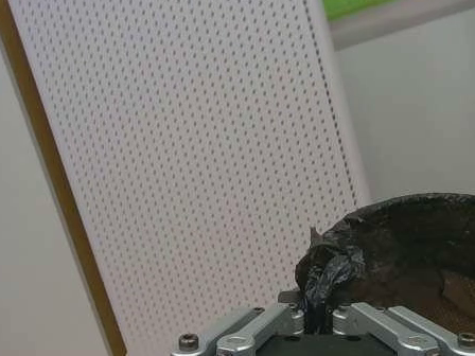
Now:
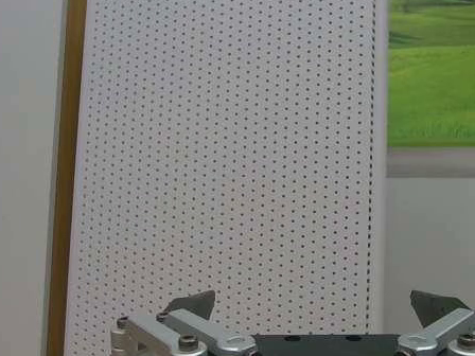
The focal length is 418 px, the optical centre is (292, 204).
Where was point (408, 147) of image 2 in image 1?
[356, 12]
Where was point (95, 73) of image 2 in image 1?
[29, 20]
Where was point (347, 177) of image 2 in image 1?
[293, 45]
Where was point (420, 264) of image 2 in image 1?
[396, 121]
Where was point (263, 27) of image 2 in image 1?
out of view
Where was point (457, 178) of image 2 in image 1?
[410, 28]
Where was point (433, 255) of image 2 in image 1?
[405, 109]
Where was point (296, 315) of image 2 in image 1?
[285, 183]
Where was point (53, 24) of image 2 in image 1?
out of view
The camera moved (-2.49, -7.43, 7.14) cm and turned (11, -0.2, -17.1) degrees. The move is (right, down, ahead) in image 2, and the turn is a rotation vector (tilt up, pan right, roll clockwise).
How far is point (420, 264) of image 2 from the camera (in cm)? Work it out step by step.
In image 1: (396, 121)
Lens distortion: small
Corrected for the turn = (396, 121) rotated by (-11, 0.2, 17.1) degrees = (404, 235)
Parallax in y = 235 − 264 = -29 px
Pixels from centre = 235 − 204 = 31 px
Depth = (focal length × move down − pixels from centre × move ahead) ÷ parallax = (418 × (-7.43) − 31 × 7.14) ÷ (-29) = (-3105.74 − 221.34) ÷ (-29) = -3327.08 ÷ (-29) = 114.7 cm
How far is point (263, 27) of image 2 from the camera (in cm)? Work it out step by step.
In image 1: out of view, so can't triangulate
Depth by eye ≈ 69.7 cm
